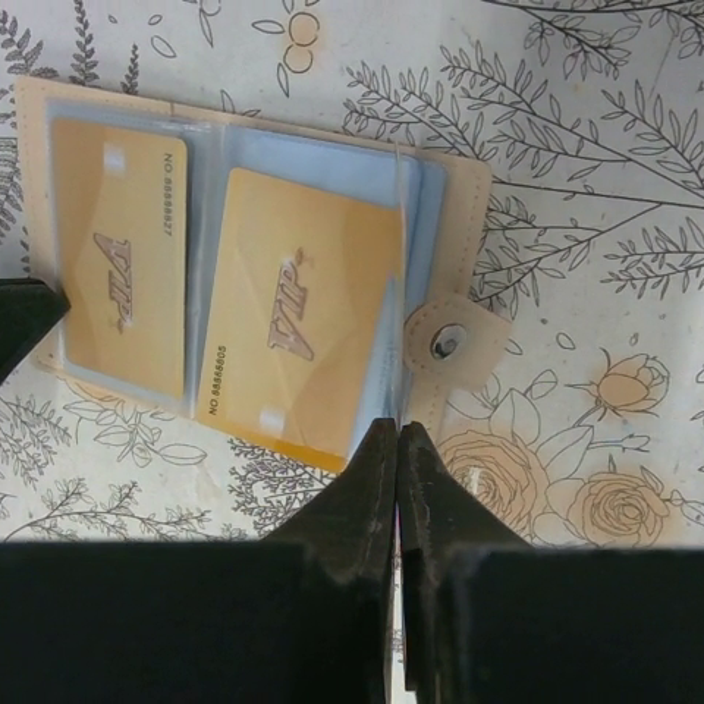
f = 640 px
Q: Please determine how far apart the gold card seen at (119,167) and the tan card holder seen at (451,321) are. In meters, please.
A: Approx. 0.117 m
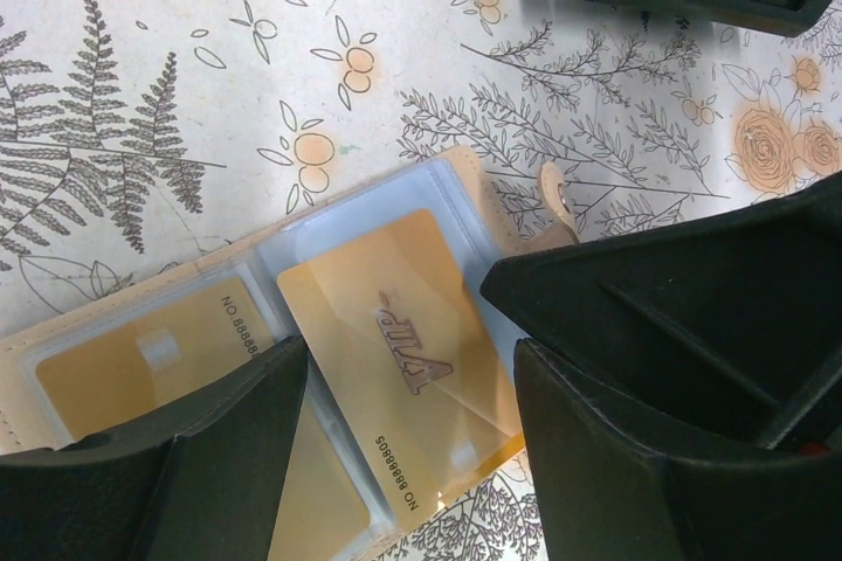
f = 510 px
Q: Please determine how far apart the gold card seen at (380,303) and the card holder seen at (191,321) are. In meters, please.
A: Approx. 0.054 m
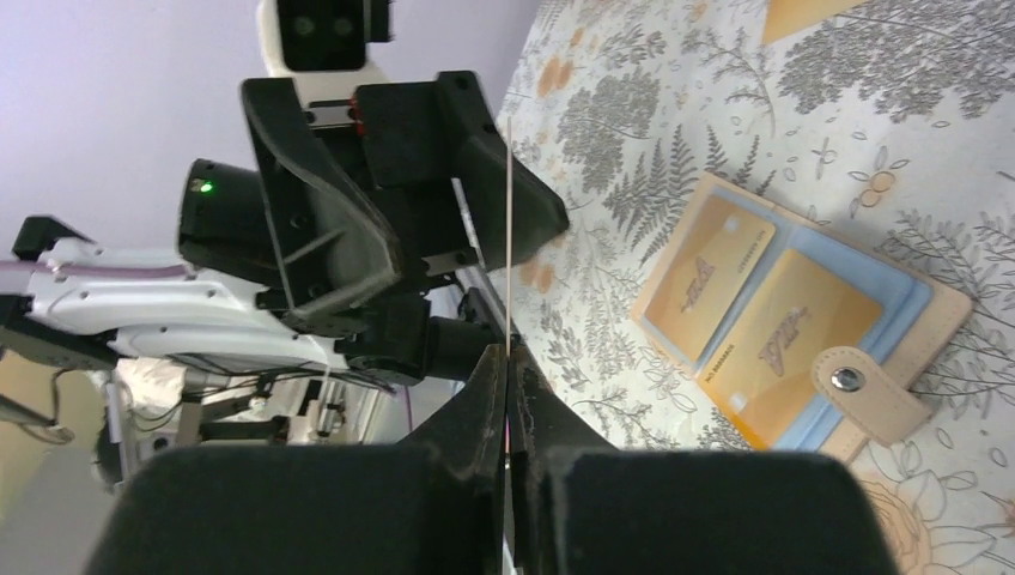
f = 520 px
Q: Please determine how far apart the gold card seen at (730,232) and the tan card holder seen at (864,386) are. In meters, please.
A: Approx. 0.121 m
